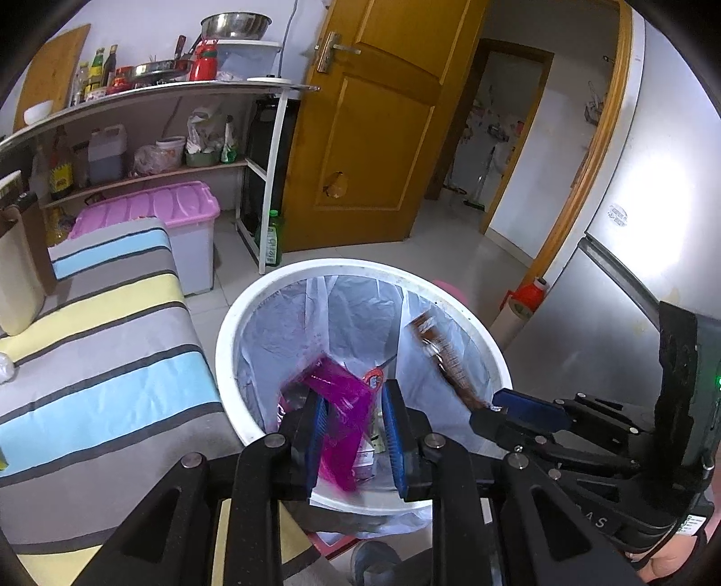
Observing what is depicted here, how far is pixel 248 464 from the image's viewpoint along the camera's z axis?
65mm

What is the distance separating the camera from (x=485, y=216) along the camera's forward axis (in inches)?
88.61

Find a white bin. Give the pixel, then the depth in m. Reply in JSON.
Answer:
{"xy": [235, 315], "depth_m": 0.197}

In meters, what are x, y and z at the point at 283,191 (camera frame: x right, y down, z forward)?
(-0.305, -0.509, 1.034)

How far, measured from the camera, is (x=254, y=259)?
111.3cm

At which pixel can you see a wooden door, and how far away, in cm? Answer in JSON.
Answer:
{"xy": [373, 135], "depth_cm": 101.8}

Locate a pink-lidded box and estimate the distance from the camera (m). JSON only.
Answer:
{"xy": [180, 216], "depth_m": 0.656}

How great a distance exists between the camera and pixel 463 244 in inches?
76.76

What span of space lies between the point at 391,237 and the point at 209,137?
1.115m

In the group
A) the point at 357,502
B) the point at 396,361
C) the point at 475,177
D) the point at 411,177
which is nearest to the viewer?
the point at 357,502

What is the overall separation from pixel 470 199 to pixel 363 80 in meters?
2.688

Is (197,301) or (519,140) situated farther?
(519,140)

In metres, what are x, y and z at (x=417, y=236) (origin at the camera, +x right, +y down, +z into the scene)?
(0.400, -0.526, 1.776)

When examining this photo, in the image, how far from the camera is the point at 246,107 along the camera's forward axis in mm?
876

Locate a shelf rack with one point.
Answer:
(149,104)

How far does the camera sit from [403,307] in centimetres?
30.9

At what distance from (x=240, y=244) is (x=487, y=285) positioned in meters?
1.401

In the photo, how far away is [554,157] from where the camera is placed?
1.516 metres

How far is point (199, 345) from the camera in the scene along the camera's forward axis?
0.186 metres

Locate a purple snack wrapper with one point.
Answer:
(340, 405)

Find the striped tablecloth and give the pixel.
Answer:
(104, 342)

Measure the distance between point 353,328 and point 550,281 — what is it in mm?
1052

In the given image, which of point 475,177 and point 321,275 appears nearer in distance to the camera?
point 321,275
